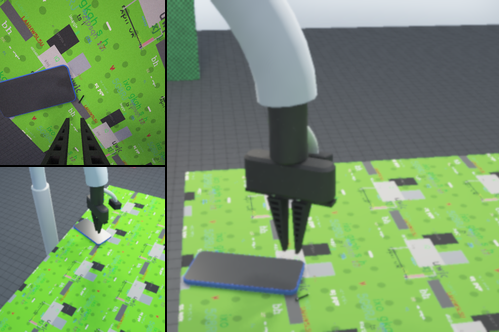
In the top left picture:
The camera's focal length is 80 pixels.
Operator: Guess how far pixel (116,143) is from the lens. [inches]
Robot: 8 inches
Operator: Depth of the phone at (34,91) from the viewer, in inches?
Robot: 6 inches
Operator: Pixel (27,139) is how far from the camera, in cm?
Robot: 91 centimeters
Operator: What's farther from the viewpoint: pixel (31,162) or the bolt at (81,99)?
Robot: Pixel (31,162)
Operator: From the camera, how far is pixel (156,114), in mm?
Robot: 202 millimeters
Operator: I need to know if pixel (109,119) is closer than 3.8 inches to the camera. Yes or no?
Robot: No
